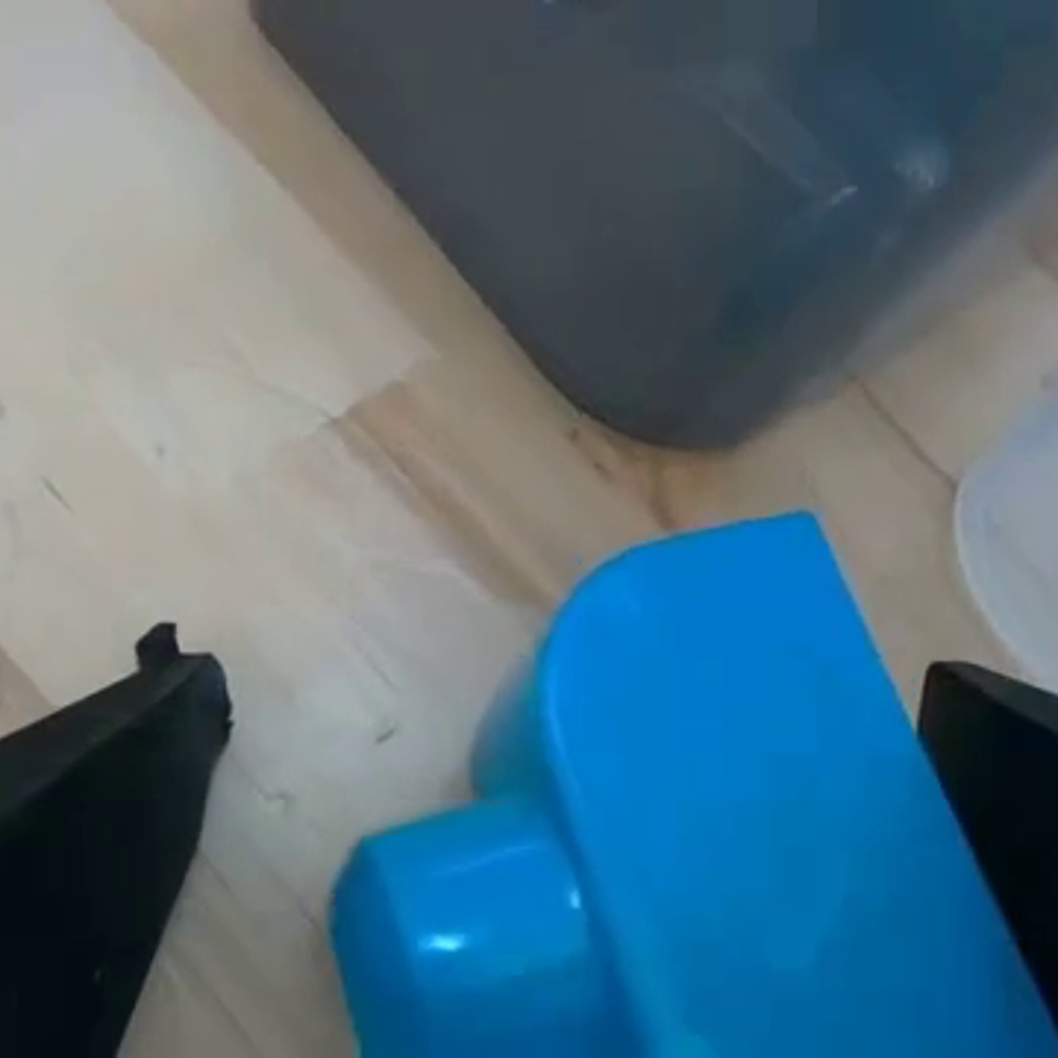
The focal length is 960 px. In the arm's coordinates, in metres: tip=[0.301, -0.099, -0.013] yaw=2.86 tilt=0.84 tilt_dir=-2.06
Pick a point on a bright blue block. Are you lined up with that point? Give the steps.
Bright blue block: at (724, 794)
Spot straight below the gripper: (580, 695)
Error right in the picture ≈ 0.003 m
Error up in the picture ≈ -0.016 m
Picture right, in the arm's axes = (cos(yaw), sin(yaw)) = (cos(2.86), sin(2.86)) = (-0.961, 0.278)
Picture up, in the arm's axes = (-sin(yaw), cos(yaw)) = (-0.278, -0.961)
Move = error right × picture right + error up × picture up = 0.003 × (-0.961, 0.278) + (-0.016) × (-0.278, -0.961) = (0.002, 0.016) m
Goal = tip + move = (0.301, -0.099) + (0.002, 0.016) = (0.303, -0.083) m
Distance to move = √(0.002² + 0.016²) = 0.016 m
Lined up (within 0.02 m)? 0.016 < 0.02, so yes
